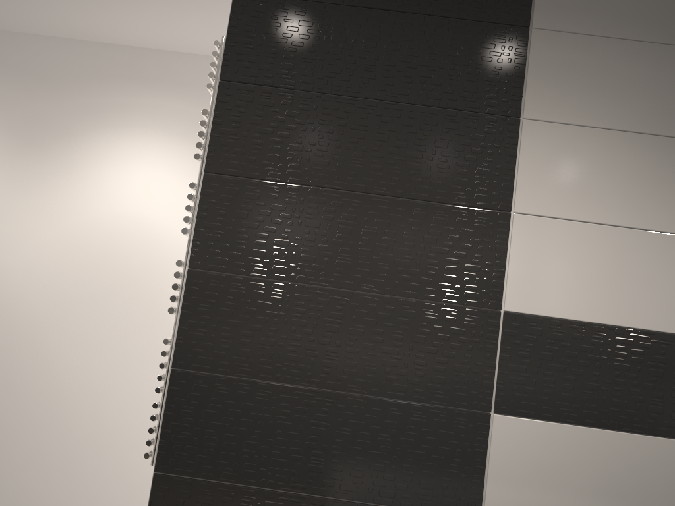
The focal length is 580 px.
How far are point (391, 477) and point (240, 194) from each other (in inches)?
34.9

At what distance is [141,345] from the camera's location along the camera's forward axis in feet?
9.21

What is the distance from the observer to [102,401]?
278 centimetres

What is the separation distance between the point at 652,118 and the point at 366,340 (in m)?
1.05

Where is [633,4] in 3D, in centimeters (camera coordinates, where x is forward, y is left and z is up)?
(174, -88, 68)

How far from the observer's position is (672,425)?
1583 millimetres

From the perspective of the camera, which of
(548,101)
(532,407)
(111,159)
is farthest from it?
(111,159)

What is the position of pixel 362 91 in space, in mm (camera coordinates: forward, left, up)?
(1713, -74, 416)

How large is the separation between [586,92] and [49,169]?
98.1 inches

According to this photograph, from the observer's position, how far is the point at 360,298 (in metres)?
1.64

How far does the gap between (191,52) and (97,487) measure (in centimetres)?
216

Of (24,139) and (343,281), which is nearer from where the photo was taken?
(343,281)

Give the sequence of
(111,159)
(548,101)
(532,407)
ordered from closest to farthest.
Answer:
(532,407) → (548,101) → (111,159)

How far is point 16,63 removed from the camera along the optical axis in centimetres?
299

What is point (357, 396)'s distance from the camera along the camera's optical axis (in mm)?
1604

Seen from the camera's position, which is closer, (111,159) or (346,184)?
(346,184)

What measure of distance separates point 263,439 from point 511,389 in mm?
693

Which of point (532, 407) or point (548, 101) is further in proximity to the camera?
point (548, 101)

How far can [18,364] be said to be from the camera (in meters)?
2.81

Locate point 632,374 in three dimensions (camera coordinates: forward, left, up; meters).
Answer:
(1.60, -0.81, -0.39)

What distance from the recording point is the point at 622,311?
5.32 ft

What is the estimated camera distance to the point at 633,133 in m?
1.69

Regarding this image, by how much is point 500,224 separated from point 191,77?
6.38ft
